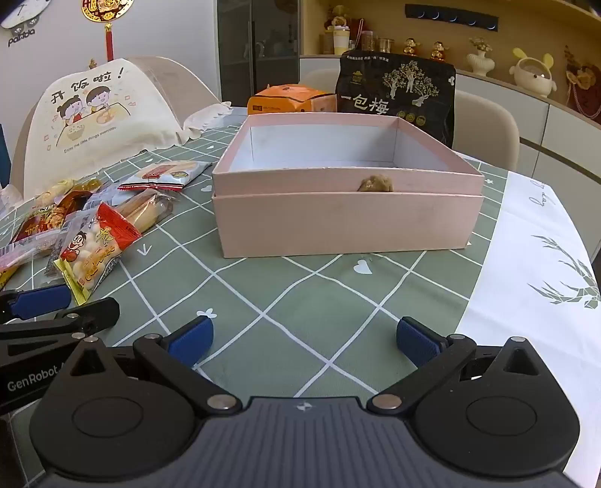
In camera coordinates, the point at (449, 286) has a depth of 17.6 centimeters.
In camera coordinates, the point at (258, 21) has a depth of 127.7 centimeters.
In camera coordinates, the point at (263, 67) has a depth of 145.7 centimeters.
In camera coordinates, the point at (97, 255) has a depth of 17.2 centimeters.
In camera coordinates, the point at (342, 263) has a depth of 19.5 centimeters.
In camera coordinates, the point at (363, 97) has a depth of 43.2 centimeters.
